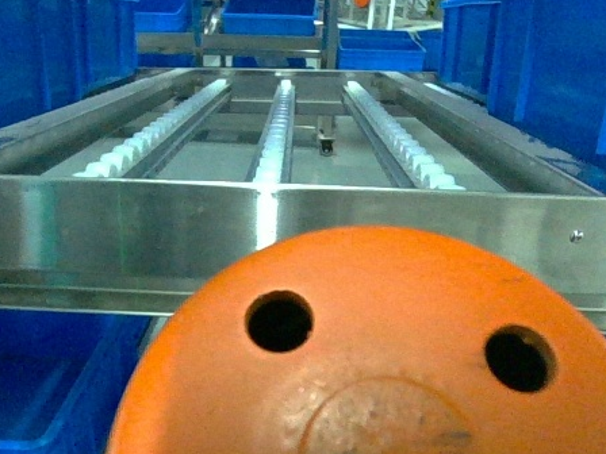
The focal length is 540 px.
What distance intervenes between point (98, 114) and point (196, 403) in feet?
2.113

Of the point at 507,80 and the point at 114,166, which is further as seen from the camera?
the point at 507,80

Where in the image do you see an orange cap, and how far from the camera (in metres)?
[392, 419], 0.064 metres

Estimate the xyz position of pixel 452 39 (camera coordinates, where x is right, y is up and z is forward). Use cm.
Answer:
(29.6, 37.4, 111.8)

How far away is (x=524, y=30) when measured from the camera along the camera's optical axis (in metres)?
0.651

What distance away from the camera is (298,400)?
0.066 meters

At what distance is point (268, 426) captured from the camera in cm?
6.4

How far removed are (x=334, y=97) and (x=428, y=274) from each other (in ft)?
3.934

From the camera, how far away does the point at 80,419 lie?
737 millimetres

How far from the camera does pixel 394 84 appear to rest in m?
1.086

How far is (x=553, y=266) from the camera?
1.224ft

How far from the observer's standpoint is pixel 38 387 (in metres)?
1.020

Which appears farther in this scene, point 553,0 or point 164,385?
point 553,0

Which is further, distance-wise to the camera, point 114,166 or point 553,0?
point 553,0

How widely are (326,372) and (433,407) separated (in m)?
0.013

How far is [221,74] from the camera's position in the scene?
1.199 m

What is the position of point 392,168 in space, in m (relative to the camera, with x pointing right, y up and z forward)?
(0.098, 0.065, 0.613)
